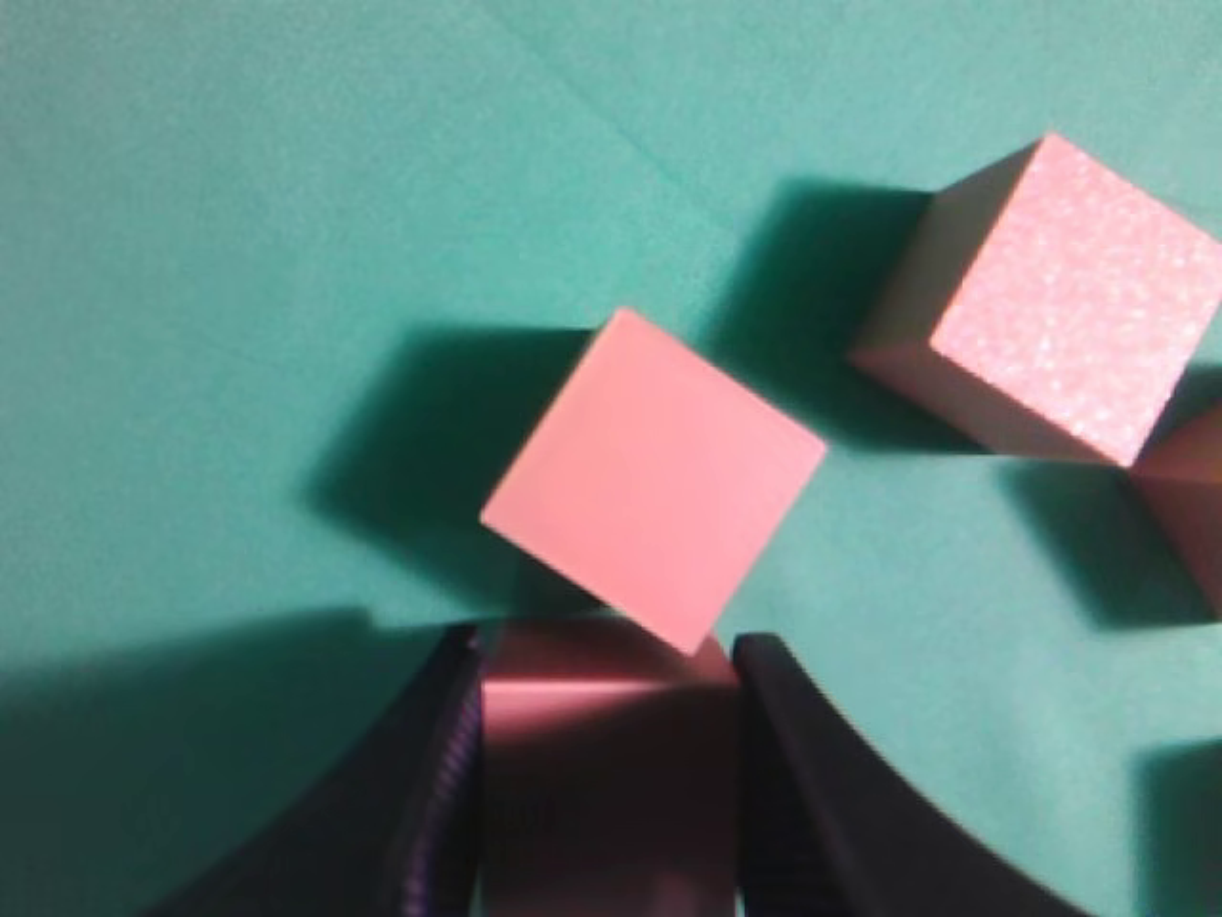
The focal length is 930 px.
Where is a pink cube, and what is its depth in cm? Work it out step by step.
Position in the image: (1051, 297)
Edges: (915, 235), (1178, 374)
Apparent span = √((1178 − 915)² + (374 − 235)²) = 297 px
Physical span ≈ 3.9 cm
Distance from the camera = focal length × physical span ÷ apparent span = 930 × 3.9 ÷ 297 = 12.2 cm
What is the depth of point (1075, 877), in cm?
14.7
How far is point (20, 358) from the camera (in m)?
0.129
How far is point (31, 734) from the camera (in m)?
0.129
